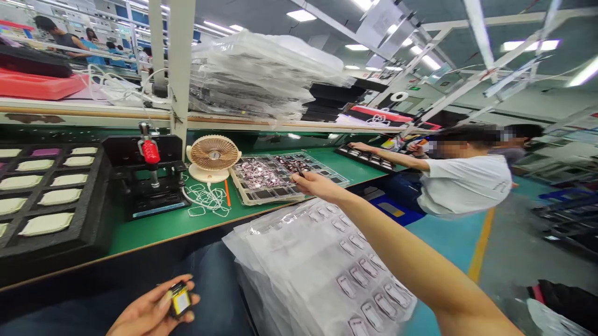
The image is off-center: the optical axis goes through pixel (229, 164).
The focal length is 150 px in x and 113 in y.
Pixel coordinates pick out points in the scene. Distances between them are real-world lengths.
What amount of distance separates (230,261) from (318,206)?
390 mm

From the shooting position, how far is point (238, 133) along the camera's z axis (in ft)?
4.005

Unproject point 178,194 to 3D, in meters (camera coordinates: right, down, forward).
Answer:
(-0.149, 0.115, 0.430)

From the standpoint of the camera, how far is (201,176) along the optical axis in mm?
530

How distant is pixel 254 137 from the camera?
1.283 metres

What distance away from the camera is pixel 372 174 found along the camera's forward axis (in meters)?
0.868

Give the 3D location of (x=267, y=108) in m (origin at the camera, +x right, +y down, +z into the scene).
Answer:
(0.119, -0.233, 0.468)

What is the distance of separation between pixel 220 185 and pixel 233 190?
53 mm

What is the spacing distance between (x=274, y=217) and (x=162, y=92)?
605 mm

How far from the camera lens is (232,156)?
1.557 feet

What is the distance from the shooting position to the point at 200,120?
0.484m

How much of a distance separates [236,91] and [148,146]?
315 millimetres

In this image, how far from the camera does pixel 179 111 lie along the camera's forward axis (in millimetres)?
379

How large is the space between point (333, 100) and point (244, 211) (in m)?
0.722

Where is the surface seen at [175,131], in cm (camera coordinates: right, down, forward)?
(-15.4, -12.4, 42.1)

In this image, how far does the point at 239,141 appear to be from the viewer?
1249 millimetres

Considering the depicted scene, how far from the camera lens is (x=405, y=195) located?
1.186 m

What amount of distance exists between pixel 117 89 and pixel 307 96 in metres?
0.575
